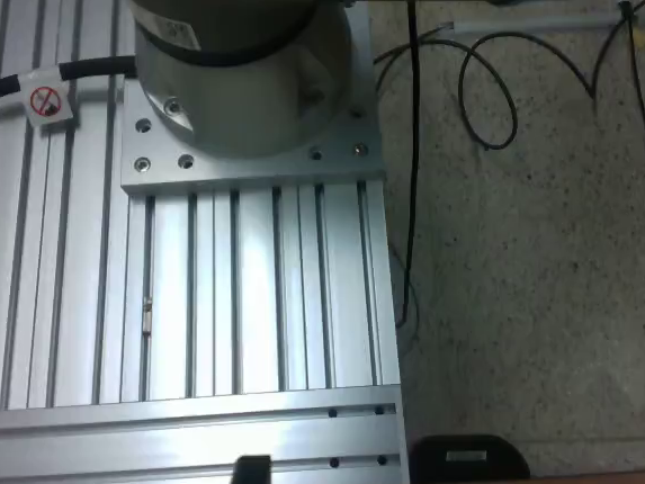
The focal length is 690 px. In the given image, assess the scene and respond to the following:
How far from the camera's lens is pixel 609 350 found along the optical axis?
1.221 meters

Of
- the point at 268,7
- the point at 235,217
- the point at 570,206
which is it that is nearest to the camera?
the point at 268,7

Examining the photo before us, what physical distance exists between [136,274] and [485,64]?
110.4 cm

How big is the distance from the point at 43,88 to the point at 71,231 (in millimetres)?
103

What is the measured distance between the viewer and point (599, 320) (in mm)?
1237

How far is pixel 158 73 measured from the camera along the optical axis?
0.416 m

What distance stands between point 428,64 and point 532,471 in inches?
31.45

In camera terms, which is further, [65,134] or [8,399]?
[65,134]

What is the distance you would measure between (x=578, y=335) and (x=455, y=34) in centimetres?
65.7

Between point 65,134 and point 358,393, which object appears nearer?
point 358,393

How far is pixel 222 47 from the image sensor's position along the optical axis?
352 millimetres

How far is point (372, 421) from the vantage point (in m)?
0.425

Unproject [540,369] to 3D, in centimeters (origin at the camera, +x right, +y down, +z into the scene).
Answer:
(38.3, 22.4, 121.7)

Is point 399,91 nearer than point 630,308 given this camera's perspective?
No

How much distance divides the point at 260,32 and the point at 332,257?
0.168 meters

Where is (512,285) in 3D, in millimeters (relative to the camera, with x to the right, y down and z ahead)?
(348, 79, 1262)

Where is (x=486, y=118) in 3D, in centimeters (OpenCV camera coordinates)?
(32.7, -24.5, 136.8)

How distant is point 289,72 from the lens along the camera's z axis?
0.393 metres

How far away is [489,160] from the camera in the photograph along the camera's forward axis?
4.397ft

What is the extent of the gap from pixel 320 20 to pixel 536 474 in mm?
994

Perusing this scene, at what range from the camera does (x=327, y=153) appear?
0.459 metres

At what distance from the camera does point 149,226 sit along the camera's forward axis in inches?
18.86

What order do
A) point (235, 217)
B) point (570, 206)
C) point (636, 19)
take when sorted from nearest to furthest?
point (235, 217) < point (570, 206) < point (636, 19)
